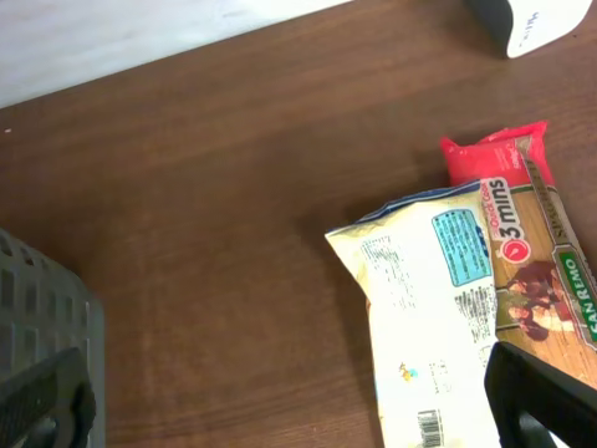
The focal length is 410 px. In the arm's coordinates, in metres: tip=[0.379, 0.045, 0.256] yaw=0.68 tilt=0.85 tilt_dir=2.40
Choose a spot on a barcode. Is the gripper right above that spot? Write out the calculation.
Barcode: pixel (430, 428)
Spot straight below the gripper: (340, 380)
Offset right in the picture ≈ 0.068 m
Offset up in the picture ≈ -0.035 m
Picture right, in the arm's axes = (cos(yaw), sin(yaw)) = (cos(0.68), sin(0.68)) = (0.778, 0.629)
Picture up, in the arm's axes = (-sin(yaw), cos(yaw)) = (-0.629, 0.778)
Move = offset right × picture right + offset up × picture up = 0.068 × (0.778, 0.629) + (-0.035) × (-0.629, 0.778) = (0.075, 0.016) m
New position = tip + move = (0.379, 0.045) + (0.075, 0.016) = (0.454, 0.061) m
Distance to move = √(0.075² + 0.016²) = 0.077 m
Lined up (within 0.02 m)? 0.077 ≥ 0.02, so no
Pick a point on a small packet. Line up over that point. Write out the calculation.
Small packet: pixel (414, 254)
Spot straight below the gripper: (340, 380)
Offset right in the picture ≈ 0.066 m
Offset up in the picture ≈ 0.094 m
Picture right, in the arm's axes = (cos(yaw), sin(yaw)) = (cos(0.68), sin(0.68)) = (0.778, 0.629)
Picture up, in the arm's axes = (-sin(yaw), cos(yaw)) = (-0.629, 0.778)
Move = offset right × picture right + offset up × picture up = 0.066 × (0.778, 0.629) + 0.094 × (-0.629, 0.778) = (-0.008, 0.115) m
New position = tip + move = (0.379, 0.045) + (-0.008, 0.115) = (0.371, 0.160) m
Distance to move = √((-0.008)² + 0.115²) = 0.115 m
Lined up before moving (within 0.02 m)? 0.115 ≥ 0.02, so no
